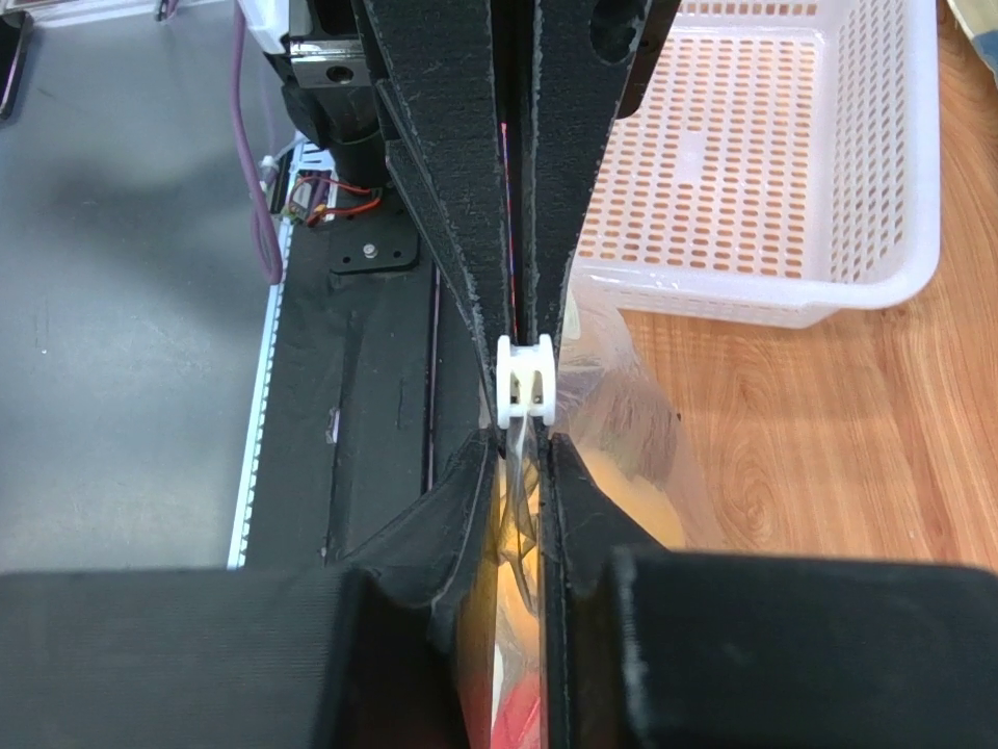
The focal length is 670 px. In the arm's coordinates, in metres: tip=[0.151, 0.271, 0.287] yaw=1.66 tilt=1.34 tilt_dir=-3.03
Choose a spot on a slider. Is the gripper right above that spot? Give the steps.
Slider: pixel (526, 380)
Spot straight below the gripper: (512, 449)
Offset right in the image ≈ 0.006 m
Offset up in the image ≈ 0.002 m
Image right, in the arm's axes = (cos(yaw), sin(yaw)) = (cos(1.66), sin(1.66)) = (-0.089, 0.996)
Image up, in the arm's axes = (-sin(yaw), cos(yaw)) = (-0.996, -0.089)
Move = offset right × image right + offset up × image up = 0.006 × (-0.089, 0.996) + 0.002 × (-0.996, -0.089) = (-0.003, 0.006) m
Goal = tip + move = (0.151, 0.271) + (-0.003, 0.006) = (0.148, 0.277) m
Length of the move = √((-0.003)² + 0.006²) = 0.007 m
Lined up (within 0.02 m)? 0.007 < 0.02, so yes
